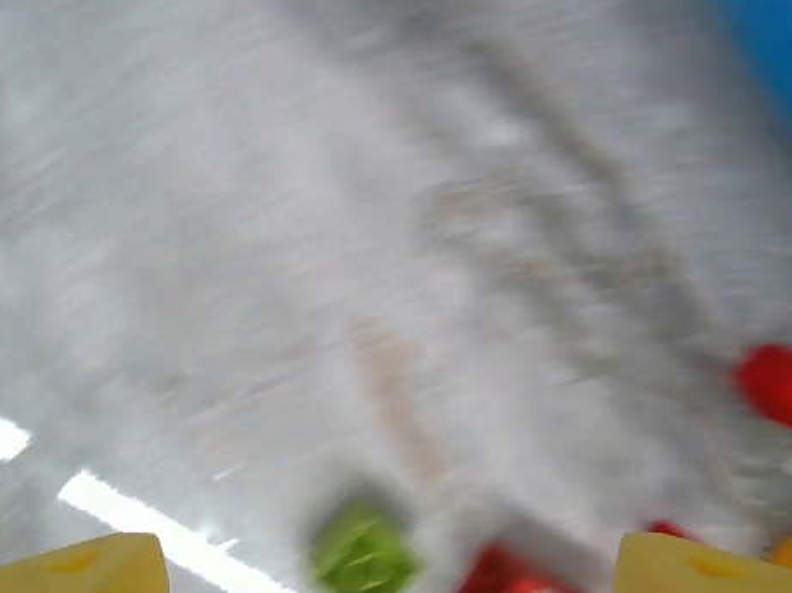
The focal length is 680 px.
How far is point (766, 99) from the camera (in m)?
0.28
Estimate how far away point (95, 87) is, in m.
0.22
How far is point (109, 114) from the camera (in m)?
0.23
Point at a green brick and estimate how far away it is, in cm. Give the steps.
Pixel: (369, 559)
Endpoints: (326, 527), (401, 591)
Size in pixels = sqrt((401 - 326)^2 + (591 - 527)^2) = 99 px
Physical size ≈ 3.7 cm
Depth = focal length * physical size / size in pixels = 680 * 3.7 / 99 = 25.4 cm
